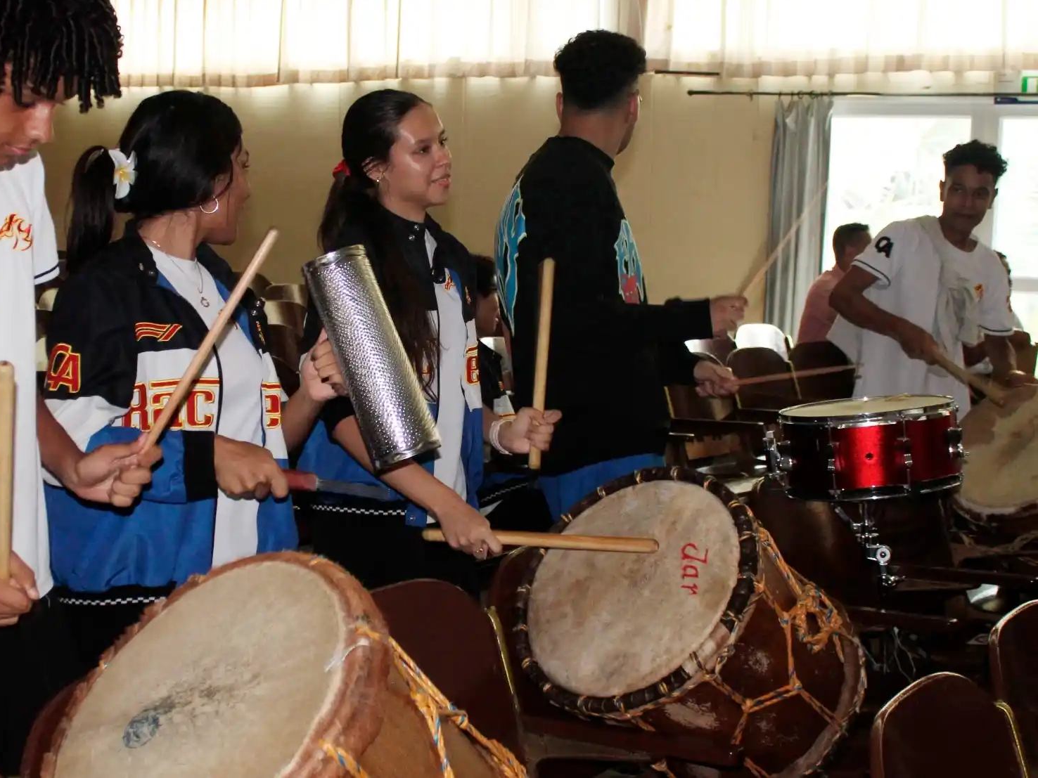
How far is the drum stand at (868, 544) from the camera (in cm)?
310.9
